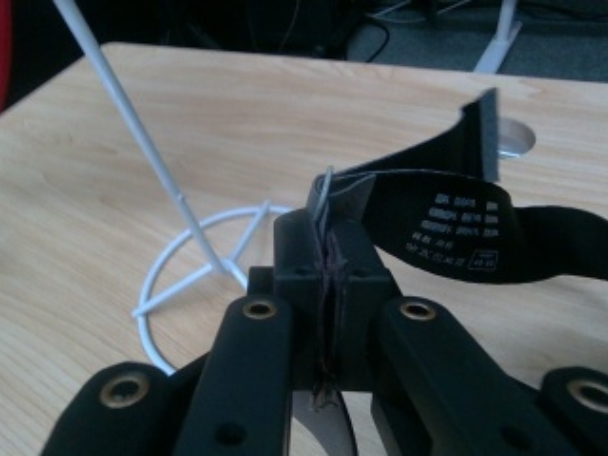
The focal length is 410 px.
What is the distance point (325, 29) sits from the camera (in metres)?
1.525

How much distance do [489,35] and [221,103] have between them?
1515 millimetres

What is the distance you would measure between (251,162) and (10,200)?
0.235m

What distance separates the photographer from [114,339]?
0.251 meters

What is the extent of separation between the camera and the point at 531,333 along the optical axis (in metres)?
0.218

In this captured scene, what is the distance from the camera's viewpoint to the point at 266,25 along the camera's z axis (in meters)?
1.544

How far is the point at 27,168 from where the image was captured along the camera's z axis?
400mm

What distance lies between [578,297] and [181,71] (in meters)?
0.446

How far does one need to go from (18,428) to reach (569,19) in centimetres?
191.9

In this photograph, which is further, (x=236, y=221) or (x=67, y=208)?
(x=67, y=208)

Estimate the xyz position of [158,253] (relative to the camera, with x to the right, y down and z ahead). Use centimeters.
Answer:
(-10.6, 1.9, 29.3)

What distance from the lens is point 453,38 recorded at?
1606mm

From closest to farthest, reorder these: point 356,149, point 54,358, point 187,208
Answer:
point 187,208 → point 54,358 → point 356,149

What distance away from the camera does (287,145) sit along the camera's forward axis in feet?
1.156

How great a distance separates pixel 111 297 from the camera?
27.3 cm

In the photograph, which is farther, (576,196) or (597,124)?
(597,124)

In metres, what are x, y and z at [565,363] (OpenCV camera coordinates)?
(0.124, 0.065, 0.206)
